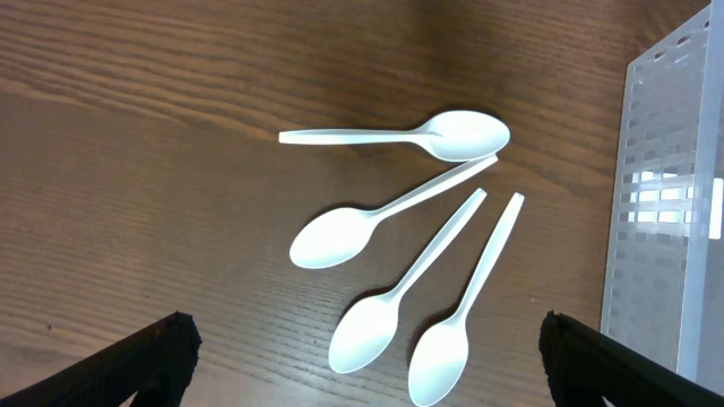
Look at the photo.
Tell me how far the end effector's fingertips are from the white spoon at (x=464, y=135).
It measures 208 millimetres.
